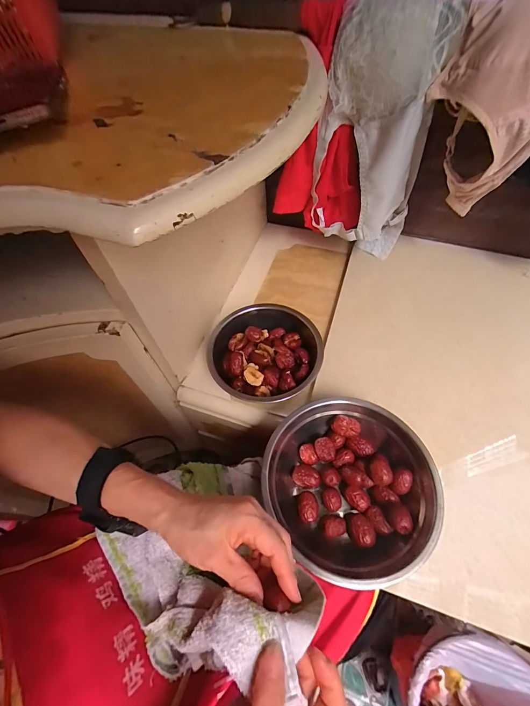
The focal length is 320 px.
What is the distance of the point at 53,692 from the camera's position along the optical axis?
24.9cm

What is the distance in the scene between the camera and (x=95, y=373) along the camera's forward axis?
0.439 metres

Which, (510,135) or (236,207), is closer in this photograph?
(510,135)

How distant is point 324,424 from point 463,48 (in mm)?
474

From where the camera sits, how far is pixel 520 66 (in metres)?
0.345

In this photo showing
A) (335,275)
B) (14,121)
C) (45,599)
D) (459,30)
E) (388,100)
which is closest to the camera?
(14,121)

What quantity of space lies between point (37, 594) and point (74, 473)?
11.0 centimetres

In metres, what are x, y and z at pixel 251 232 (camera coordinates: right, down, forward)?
(-0.027, -0.237, 0.628)

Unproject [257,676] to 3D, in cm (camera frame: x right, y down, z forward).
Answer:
(-0.5, 21.4, 21.1)

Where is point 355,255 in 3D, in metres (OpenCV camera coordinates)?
(0.181, -0.195, 0.636)

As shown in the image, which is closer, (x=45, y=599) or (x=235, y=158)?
(x=235, y=158)

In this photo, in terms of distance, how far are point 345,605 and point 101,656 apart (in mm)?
241

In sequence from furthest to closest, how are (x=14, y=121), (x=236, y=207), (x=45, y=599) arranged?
(x=236, y=207) → (x=45, y=599) → (x=14, y=121)

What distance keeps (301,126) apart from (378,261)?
1.247ft

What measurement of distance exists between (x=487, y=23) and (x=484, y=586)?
610 mm

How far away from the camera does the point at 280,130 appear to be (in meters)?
0.287

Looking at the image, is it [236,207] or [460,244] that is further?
[460,244]

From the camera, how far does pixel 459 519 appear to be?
15.29 inches

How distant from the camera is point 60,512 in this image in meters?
0.389

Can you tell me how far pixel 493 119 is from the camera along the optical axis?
0.383 meters

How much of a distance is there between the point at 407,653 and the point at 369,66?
2.794 ft

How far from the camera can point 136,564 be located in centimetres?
34.8

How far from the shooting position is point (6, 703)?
0.226 metres
